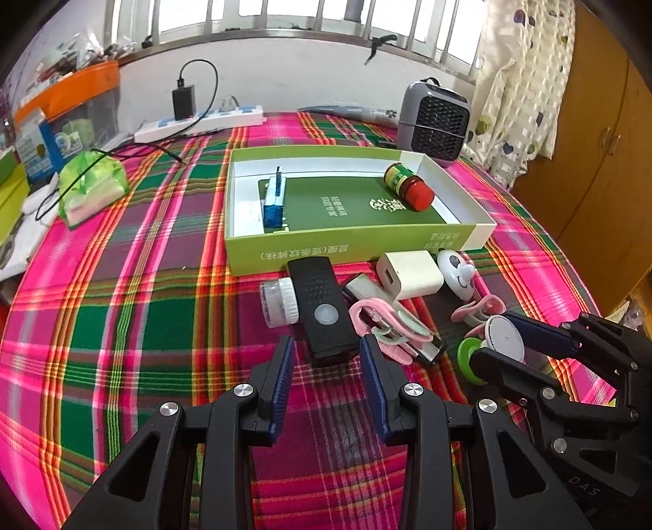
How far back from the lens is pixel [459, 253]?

0.216 m.

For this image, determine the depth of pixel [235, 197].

0.224 m.

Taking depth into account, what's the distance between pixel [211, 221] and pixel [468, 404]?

0.240 m.

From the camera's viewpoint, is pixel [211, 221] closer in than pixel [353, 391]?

No.

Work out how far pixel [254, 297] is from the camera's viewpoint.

0.156 m.

